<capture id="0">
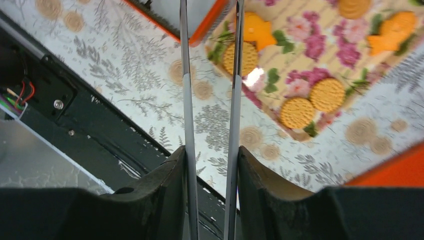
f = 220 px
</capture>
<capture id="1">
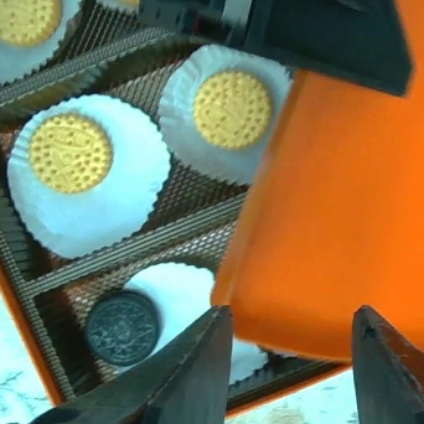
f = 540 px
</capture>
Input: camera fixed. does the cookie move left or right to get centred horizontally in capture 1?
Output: right
